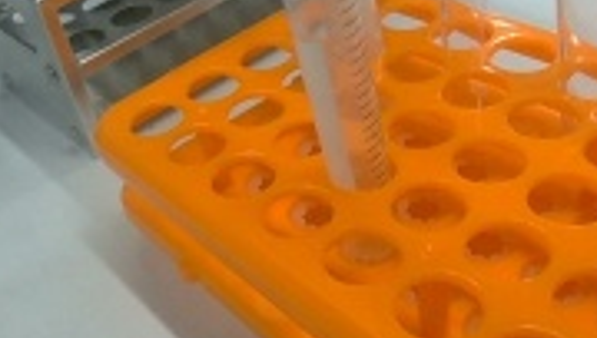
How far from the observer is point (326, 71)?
0.543ft

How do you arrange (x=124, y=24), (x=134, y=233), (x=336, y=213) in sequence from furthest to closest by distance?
(x=124, y=24)
(x=134, y=233)
(x=336, y=213)

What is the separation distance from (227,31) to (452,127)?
0.149 m

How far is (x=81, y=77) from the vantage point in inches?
10.80

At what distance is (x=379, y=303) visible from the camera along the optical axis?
6.10 inches

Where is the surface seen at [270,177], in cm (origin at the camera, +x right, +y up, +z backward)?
(-0.8, -0.2, -19.9)

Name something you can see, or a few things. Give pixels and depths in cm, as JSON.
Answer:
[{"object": "orange-capped tube", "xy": [330, 21], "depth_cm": 15.7}]

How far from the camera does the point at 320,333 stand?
160 mm

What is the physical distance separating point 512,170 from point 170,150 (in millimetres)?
94

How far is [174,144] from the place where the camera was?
0.212 metres

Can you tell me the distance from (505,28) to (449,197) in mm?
78

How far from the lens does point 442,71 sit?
0.729 feet

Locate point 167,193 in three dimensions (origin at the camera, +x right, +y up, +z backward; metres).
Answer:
(-0.037, -0.007, -0.197)

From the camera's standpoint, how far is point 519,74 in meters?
0.214

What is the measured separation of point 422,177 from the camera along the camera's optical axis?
185 mm

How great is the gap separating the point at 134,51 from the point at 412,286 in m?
0.175

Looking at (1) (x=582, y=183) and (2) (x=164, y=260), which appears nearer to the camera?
(1) (x=582, y=183)

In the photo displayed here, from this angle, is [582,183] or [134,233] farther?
[134,233]
